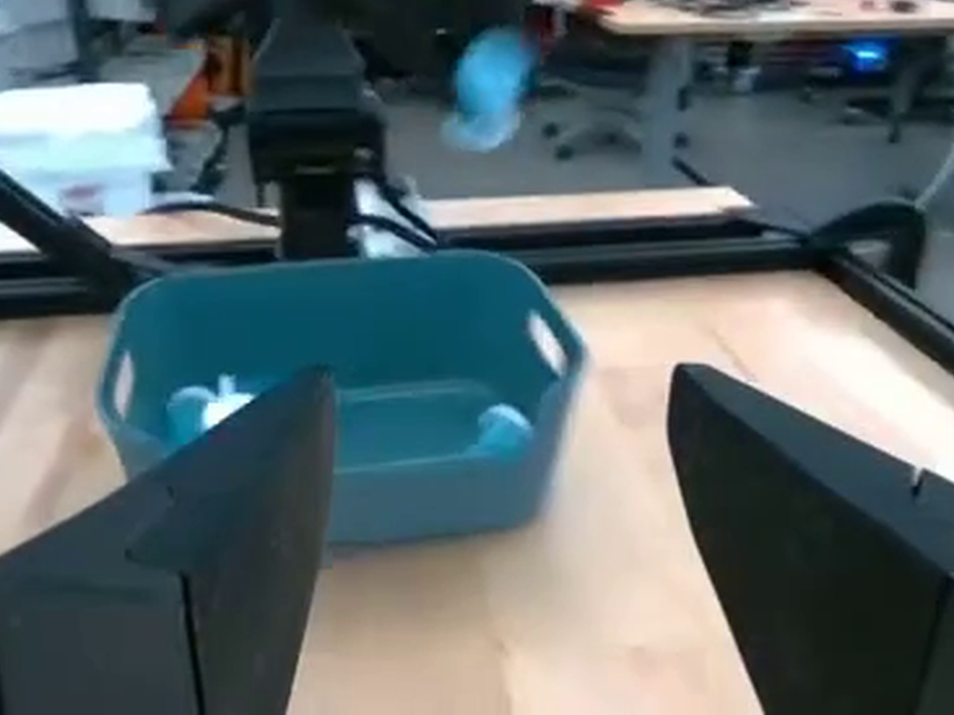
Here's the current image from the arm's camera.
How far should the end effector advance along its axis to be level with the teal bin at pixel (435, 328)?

324 millimeters in the pointing direction.

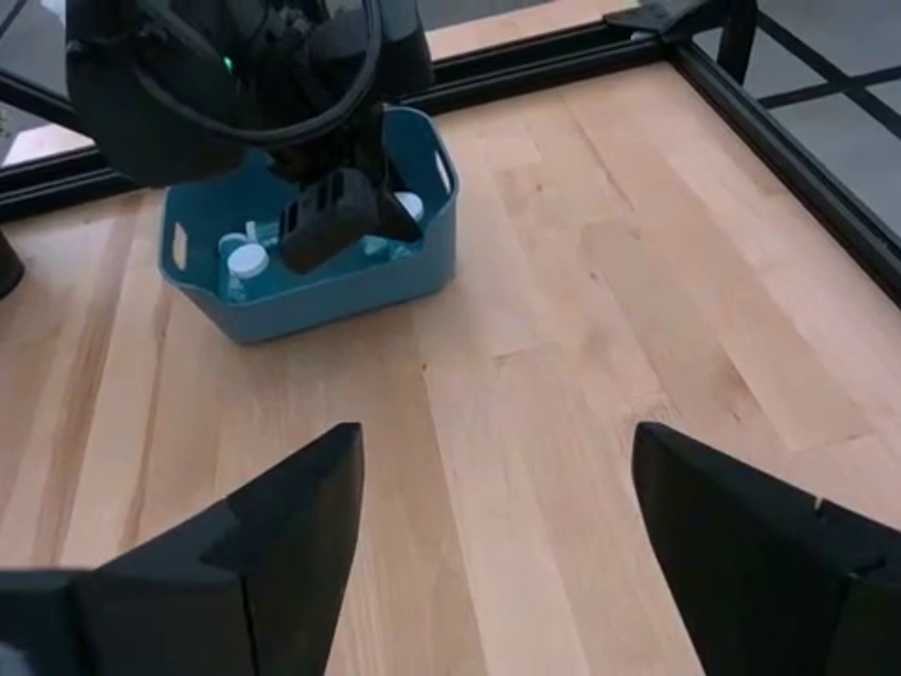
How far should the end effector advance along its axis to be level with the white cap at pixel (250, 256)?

306 millimeters in the pointing direction.

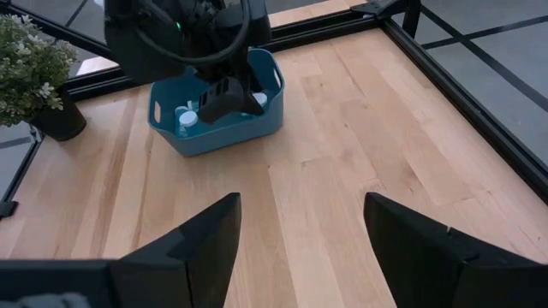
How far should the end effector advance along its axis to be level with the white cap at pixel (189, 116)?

305 millimeters in the pointing direction.

